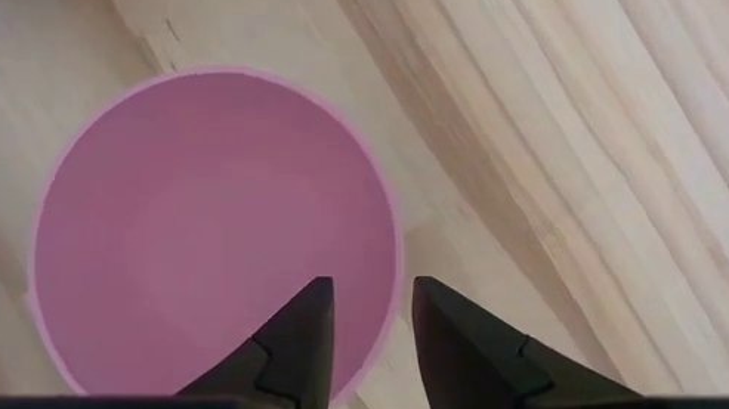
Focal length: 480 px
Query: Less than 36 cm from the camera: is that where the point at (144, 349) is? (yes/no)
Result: Yes.
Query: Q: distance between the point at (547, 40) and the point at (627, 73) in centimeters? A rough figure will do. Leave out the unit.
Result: 5
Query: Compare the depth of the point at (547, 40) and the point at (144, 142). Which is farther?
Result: point at (547, 40)
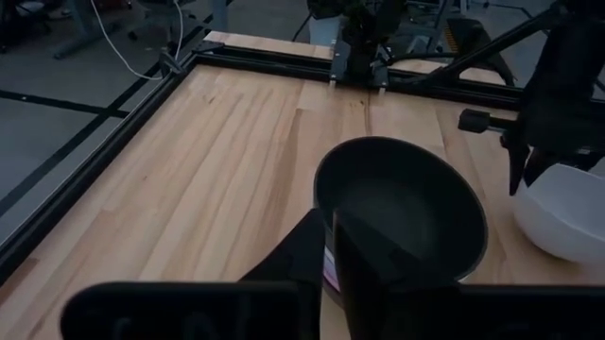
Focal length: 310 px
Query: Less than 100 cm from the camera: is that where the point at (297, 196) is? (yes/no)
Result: Yes.
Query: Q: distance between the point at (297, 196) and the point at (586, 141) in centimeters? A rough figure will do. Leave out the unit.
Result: 34
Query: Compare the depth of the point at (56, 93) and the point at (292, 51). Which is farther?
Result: point at (56, 93)
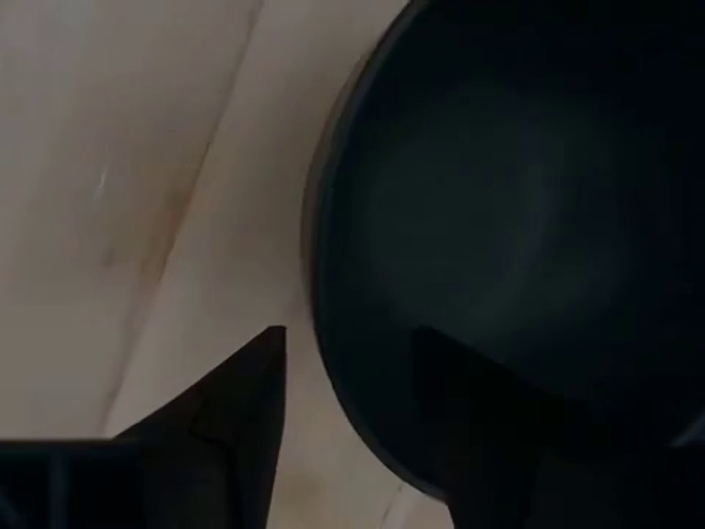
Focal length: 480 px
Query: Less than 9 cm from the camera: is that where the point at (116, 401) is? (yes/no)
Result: No.
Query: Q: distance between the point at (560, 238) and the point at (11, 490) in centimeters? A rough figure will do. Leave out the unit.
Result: 19
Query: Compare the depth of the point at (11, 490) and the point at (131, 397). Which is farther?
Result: point at (131, 397)
